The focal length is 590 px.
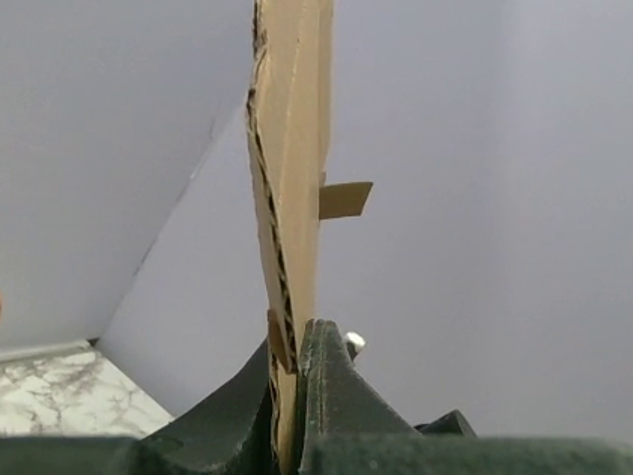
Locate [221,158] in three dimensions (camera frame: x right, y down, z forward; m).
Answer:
(-0.153, -0.127, 0.966)

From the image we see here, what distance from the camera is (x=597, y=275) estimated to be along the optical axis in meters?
0.77

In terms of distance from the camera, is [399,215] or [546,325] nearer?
[546,325]

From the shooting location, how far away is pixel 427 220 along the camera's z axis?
2.792 ft

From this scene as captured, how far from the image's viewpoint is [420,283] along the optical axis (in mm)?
848

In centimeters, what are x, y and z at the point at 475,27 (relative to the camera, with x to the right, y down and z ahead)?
(22.8, -30.0, 84.7)

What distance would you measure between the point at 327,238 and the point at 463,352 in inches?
10.31

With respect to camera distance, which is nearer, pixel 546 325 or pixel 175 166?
pixel 546 325

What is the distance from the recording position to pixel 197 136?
0.93 m

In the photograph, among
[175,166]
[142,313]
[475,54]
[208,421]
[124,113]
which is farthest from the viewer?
[142,313]

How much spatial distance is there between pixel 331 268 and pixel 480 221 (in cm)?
22.9

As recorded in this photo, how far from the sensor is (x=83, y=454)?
33 mm

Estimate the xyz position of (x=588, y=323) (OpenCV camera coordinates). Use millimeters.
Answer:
(364, 116, 772)

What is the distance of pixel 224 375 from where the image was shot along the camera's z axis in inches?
37.04

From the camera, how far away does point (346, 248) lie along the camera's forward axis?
0.89 metres

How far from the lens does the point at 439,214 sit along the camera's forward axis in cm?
84.6

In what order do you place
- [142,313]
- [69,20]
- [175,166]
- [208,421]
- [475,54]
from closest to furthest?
[208,421]
[69,20]
[475,54]
[175,166]
[142,313]

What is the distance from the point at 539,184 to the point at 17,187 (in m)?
0.66

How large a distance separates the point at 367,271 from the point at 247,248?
0.20 m

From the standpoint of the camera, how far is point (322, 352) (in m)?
0.12

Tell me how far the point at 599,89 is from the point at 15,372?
34.37 inches

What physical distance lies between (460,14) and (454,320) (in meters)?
0.44

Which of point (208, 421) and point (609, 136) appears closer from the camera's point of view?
point (208, 421)
